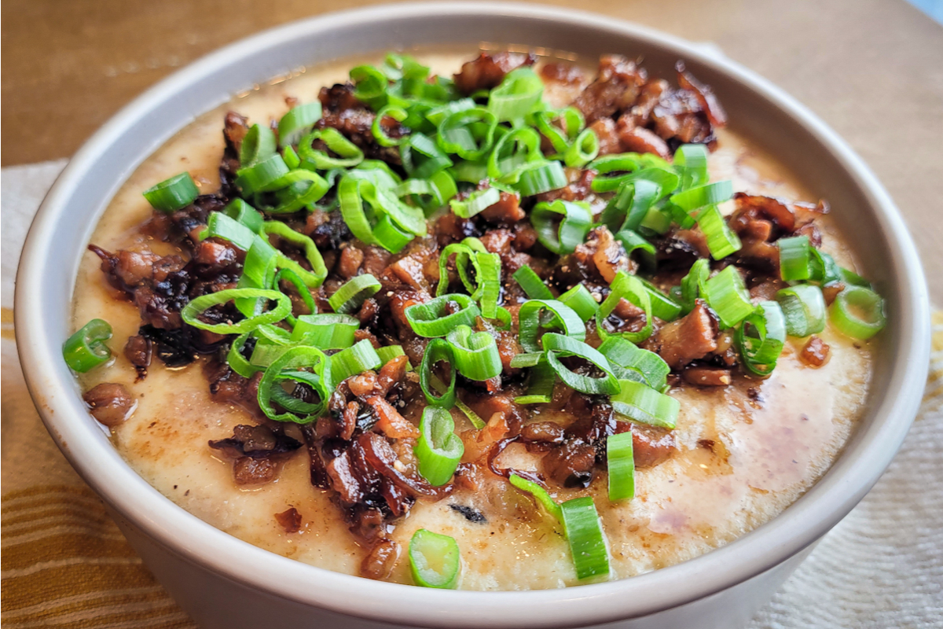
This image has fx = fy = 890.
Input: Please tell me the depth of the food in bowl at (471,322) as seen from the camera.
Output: 15.4 cm, roughly.
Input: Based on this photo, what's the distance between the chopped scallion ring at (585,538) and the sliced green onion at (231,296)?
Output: Close to 7.2 cm.
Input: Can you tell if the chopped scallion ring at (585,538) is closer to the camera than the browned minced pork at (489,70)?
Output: yes
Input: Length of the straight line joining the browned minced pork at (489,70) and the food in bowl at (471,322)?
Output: They're about 7.8 cm apart.
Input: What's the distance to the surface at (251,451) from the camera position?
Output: Its depth is about 14.2 cm.
